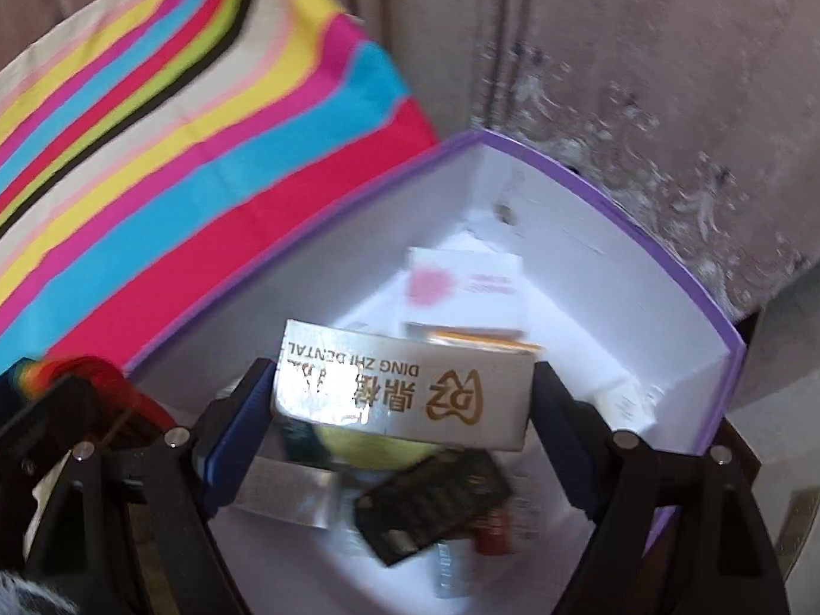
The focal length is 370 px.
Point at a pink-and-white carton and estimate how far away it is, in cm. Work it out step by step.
Pixel: (464, 286)
Opposite edges: (404, 289), (525, 296)
Apparent size = √((525 − 404)² + (296 − 289)²) = 121 px
Real size ≈ 9.2 cm
Distance from the camera = focal length × real size / apparent size = 370 × 9.2 / 121 = 28.1 cm
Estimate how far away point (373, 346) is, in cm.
10.7
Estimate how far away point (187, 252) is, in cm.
20.9
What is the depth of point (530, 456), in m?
0.213
